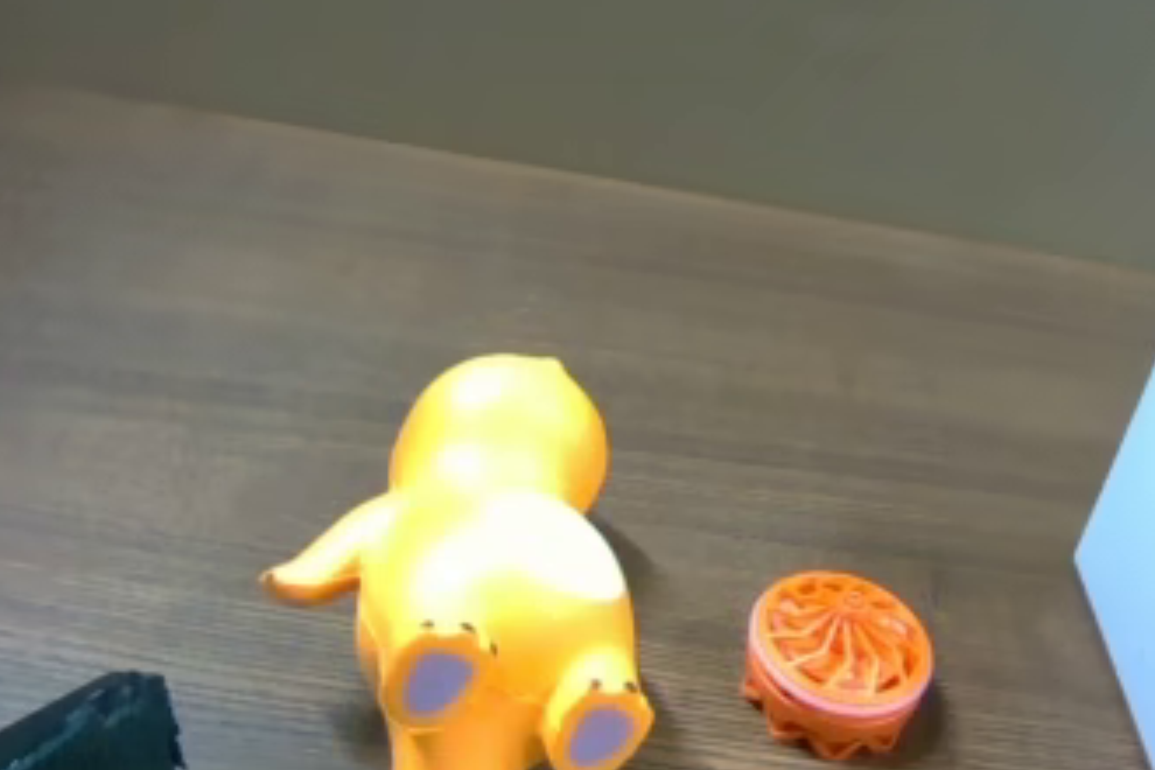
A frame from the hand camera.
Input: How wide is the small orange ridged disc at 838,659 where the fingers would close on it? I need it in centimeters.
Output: 5.2 cm
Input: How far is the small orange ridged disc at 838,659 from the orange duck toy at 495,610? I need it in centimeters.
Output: 10.8 cm
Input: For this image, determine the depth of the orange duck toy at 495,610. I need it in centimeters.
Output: 24.3 cm
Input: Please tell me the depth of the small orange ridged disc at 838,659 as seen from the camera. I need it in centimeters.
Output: 30.9 cm
